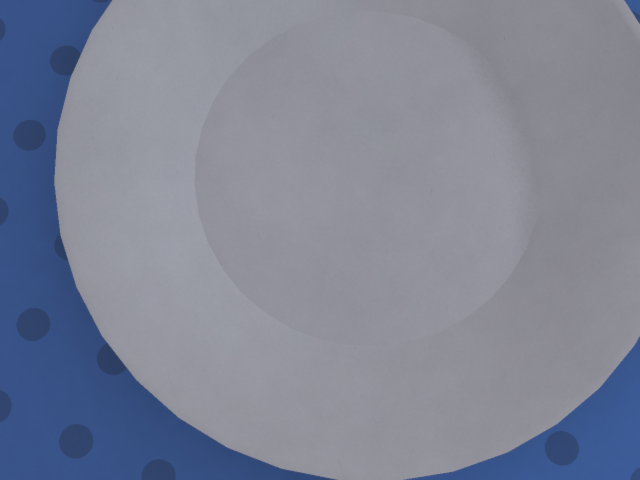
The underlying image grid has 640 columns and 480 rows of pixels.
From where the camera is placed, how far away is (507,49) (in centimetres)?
44.0

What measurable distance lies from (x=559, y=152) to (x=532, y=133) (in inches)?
0.46

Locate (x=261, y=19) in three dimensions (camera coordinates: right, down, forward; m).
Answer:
(-0.021, -0.078, 0.442)

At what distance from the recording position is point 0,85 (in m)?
0.443

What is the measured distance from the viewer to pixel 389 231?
428 millimetres

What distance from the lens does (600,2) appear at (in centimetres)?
43.1

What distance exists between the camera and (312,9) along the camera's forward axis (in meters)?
0.444

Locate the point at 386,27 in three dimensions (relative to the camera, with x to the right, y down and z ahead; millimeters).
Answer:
(24, -76, 444)

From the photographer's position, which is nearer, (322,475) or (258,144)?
(322,475)

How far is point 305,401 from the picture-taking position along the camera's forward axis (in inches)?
16.03

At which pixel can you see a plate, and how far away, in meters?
[359,219], 0.429 meters

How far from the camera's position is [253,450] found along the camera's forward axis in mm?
396

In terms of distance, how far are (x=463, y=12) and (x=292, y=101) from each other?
0.225 feet

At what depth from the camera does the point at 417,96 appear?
0.439 metres

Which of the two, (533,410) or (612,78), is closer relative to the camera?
(533,410)

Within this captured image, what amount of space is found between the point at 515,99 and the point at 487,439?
4.77 inches

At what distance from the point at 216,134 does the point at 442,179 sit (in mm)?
80
